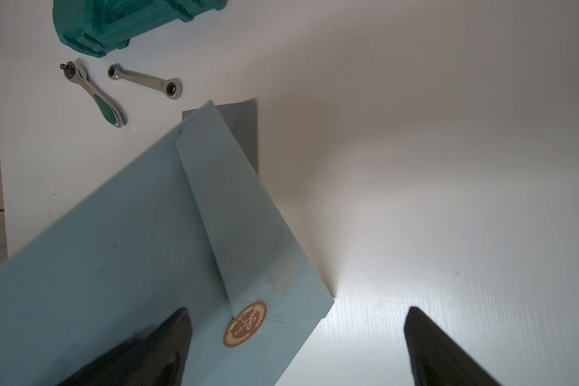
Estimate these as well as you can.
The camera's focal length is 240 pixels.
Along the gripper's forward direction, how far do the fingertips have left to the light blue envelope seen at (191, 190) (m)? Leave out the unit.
0.020

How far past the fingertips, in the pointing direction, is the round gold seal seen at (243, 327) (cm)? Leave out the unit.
2.9

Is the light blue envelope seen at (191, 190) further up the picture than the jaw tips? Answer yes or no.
yes

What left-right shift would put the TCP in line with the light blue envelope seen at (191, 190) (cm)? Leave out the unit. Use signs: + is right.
-4.1

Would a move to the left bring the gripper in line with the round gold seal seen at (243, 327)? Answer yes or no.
yes

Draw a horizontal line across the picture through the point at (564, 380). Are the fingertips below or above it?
above

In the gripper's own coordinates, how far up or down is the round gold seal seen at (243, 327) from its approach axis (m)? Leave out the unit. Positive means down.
0.044

